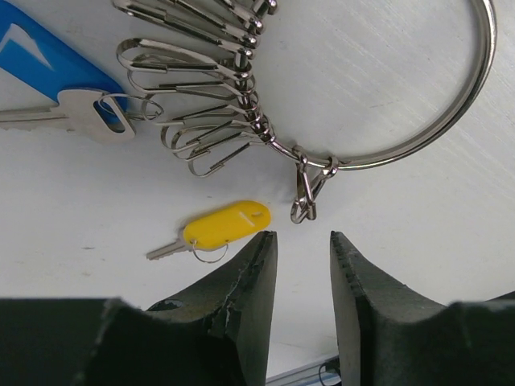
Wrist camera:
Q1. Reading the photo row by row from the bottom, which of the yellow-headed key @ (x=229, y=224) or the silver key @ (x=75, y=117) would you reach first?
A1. The yellow-headed key.

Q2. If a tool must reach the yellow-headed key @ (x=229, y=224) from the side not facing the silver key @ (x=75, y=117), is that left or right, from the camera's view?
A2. Right.

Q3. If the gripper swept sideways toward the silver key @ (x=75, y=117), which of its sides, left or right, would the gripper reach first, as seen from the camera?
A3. Right.

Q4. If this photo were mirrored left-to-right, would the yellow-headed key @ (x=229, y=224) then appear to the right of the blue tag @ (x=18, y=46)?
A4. No.

